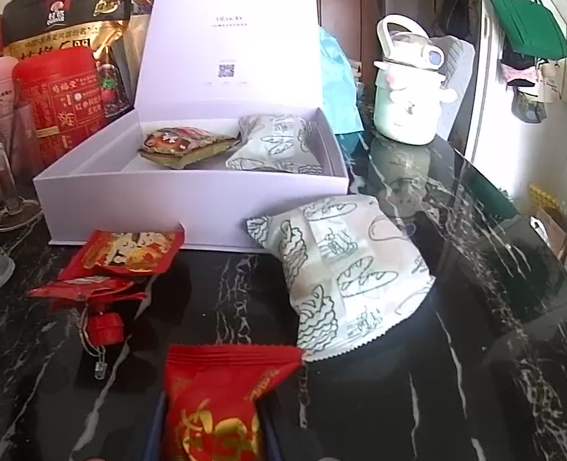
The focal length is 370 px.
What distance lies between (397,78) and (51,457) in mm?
537

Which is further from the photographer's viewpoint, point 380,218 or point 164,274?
point 164,274

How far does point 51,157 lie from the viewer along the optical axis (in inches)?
13.48

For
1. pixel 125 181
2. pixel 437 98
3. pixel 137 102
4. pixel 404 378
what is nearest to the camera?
pixel 404 378

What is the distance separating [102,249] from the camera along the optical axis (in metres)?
0.207

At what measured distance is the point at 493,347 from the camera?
18.8 centimetres

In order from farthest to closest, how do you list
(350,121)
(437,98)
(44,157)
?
(350,121), (437,98), (44,157)

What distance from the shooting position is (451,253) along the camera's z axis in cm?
27.0

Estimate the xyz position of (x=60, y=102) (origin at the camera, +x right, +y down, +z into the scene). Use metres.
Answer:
(-0.224, -0.148, 0.319)

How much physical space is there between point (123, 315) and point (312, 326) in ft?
0.355

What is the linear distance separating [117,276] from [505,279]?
0.914 feet

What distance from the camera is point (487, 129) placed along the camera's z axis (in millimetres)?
1873

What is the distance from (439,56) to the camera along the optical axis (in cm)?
43.8

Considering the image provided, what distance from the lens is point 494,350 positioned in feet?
0.609

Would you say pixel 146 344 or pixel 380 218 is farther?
pixel 380 218

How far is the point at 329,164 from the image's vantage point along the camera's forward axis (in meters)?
0.307

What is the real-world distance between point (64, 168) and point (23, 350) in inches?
6.44

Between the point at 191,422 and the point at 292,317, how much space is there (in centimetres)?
11.5

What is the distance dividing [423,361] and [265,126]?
0.262m

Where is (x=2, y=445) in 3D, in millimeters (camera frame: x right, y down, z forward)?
(-126, 94, 107)

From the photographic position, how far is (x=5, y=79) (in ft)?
1.048

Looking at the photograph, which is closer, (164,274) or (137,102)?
(164,274)

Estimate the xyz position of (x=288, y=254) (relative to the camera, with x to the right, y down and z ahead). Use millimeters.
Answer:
(3, 13, 197)
